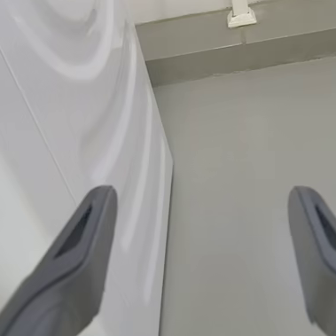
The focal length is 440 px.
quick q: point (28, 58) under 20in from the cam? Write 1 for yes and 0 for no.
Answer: 1
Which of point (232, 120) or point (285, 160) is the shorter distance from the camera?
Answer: Point (285, 160) sits closer.
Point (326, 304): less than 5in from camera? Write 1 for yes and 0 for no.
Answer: 1
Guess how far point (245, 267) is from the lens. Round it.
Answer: Somewhere near 26in.
